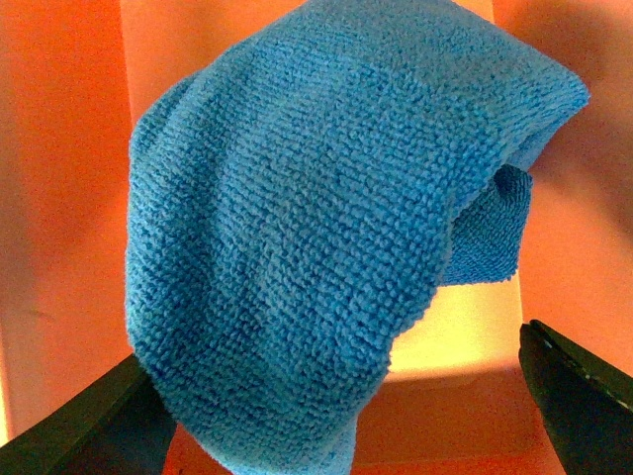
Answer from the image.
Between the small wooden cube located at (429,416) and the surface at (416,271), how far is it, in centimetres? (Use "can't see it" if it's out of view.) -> can't see it
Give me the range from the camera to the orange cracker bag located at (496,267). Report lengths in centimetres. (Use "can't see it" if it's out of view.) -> can't see it
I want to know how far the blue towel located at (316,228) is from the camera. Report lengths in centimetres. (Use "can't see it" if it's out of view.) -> Estimated at 7.0 cm.
